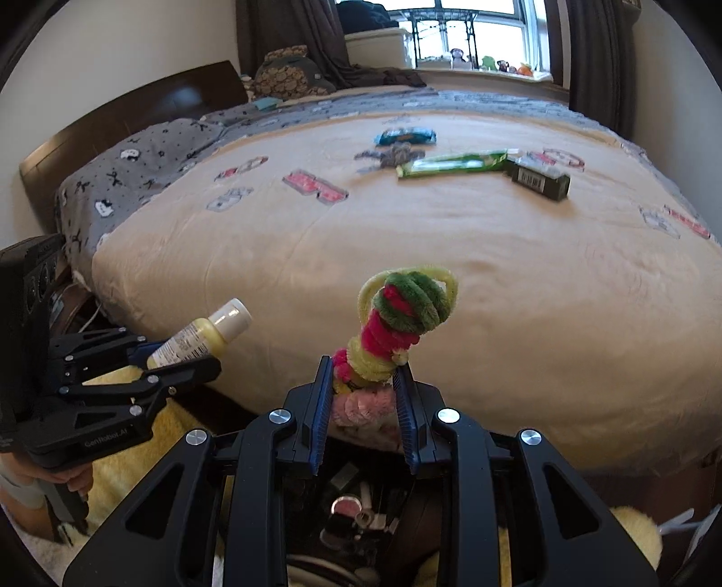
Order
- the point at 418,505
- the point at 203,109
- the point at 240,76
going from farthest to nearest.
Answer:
the point at 240,76 → the point at 203,109 → the point at 418,505

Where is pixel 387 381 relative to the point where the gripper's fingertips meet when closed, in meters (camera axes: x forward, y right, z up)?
(-0.013, 0.011, 0.000)

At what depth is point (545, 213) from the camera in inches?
8.47

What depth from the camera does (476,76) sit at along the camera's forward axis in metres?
1.18

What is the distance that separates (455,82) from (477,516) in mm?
1910

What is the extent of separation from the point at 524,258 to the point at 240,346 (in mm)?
248

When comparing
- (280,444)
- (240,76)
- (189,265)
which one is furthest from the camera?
(240,76)

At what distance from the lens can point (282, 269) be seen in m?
0.22

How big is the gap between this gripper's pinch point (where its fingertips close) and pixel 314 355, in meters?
0.08

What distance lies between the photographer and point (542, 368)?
14.4cm

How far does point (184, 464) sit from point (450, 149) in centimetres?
44.8

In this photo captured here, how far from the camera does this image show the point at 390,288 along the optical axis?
9.8cm

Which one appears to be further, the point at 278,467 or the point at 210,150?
the point at 210,150

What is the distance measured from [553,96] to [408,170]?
1.69 m

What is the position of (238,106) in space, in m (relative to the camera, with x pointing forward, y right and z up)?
(1.117, -0.648, 1.011)

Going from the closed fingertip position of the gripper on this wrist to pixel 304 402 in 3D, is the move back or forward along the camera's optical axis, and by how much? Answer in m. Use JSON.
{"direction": "back", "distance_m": 0.038}

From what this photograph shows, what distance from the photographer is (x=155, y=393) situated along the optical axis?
0.375ft

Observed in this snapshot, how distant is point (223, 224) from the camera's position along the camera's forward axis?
0.987ft

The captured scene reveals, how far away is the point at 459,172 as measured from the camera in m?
0.30

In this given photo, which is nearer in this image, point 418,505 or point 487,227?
point 487,227

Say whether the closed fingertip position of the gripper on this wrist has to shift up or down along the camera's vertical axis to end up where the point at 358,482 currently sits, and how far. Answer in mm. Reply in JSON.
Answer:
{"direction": "down", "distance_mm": 337}

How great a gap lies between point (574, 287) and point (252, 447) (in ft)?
0.68

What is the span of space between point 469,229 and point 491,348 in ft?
0.34

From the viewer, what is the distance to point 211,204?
14.21 inches

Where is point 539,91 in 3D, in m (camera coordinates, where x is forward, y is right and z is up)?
(1.056, 1.080, 1.237)

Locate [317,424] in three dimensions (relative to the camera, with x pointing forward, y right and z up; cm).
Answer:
(8.1, -1.4, -4.0)

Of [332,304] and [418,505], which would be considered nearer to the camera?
[332,304]
